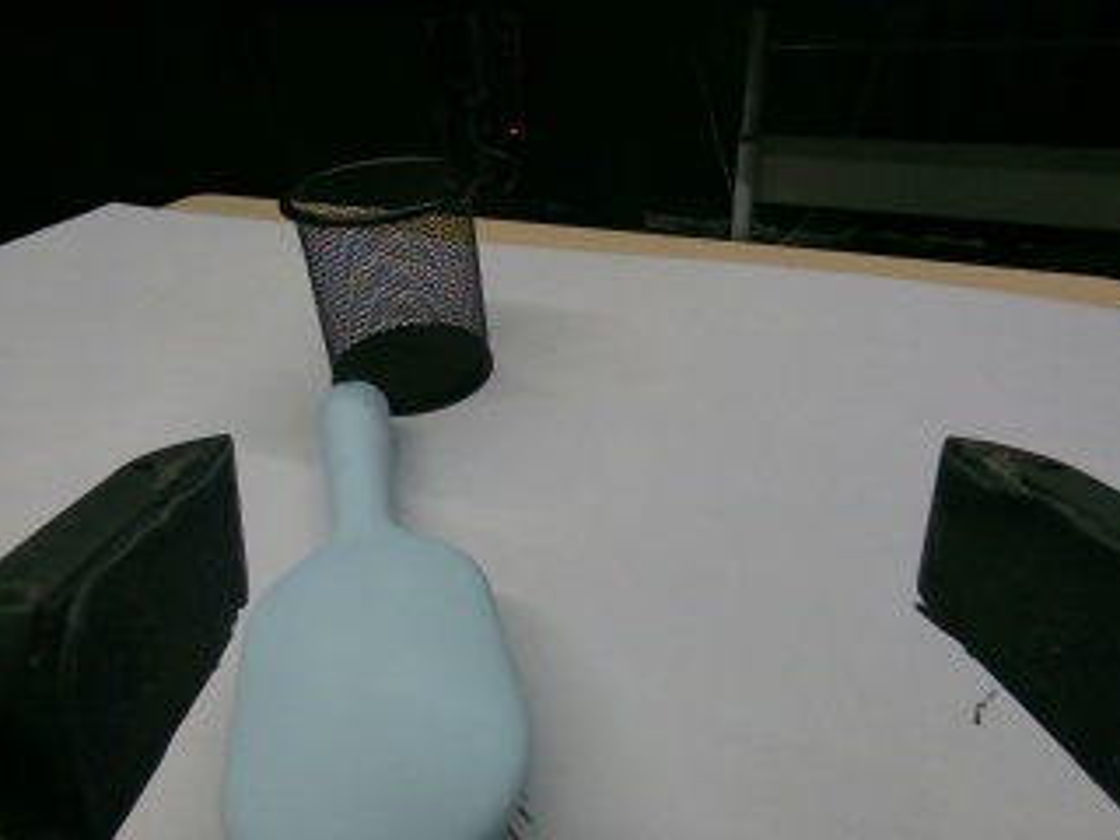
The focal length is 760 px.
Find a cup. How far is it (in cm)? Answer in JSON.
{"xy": [397, 278], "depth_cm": 32.5}
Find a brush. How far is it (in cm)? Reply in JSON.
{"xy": [376, 666], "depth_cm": 19.6}
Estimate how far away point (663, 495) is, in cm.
30.0
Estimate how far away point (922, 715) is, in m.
0.21
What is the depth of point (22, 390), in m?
0.41
